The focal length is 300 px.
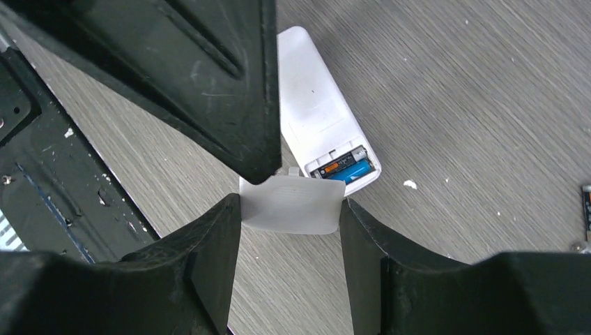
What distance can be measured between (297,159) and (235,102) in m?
0.14

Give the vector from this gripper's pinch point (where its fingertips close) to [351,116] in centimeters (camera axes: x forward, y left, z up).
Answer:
(7.5, -4.4, 5.6)

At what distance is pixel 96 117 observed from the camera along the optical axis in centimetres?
27.0

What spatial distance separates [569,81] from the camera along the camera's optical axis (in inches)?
8.63

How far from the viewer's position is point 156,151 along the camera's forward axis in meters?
0.26

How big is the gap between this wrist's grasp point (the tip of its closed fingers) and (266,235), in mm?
108

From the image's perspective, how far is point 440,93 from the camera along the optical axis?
9.10 inches

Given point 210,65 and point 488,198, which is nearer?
point 210,65

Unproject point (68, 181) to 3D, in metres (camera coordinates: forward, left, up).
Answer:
(0.271, 0.208, -0.012)

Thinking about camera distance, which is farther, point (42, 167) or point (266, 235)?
point (42, 167)

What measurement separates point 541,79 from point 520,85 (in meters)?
0.01

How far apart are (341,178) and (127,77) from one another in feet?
0.56

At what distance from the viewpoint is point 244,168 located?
9.8cm

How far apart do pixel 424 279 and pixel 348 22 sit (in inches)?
9.18

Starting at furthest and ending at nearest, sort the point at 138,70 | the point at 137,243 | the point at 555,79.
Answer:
the point at 137,243
the point at 555,79
the point at 138,70

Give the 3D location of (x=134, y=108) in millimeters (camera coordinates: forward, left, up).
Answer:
(264, 144, 53)

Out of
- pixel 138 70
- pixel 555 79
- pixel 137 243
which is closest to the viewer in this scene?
pixel 138 70

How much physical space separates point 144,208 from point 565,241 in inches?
13.16

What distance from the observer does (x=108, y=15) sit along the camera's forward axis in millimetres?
74

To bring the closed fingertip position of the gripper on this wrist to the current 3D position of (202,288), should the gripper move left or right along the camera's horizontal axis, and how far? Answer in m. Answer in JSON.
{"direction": "left", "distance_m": 0.024}

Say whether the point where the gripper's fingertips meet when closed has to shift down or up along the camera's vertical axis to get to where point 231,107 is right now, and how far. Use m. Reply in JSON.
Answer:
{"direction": "up", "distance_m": 0.035}

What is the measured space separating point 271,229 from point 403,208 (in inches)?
5.11

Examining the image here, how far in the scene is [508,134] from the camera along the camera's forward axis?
0.23m

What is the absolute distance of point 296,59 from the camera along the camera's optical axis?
0.747 ft

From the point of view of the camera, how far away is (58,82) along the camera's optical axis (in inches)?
10.83

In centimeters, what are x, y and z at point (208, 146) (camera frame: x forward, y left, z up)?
(9.1, 2.7, 0.7)
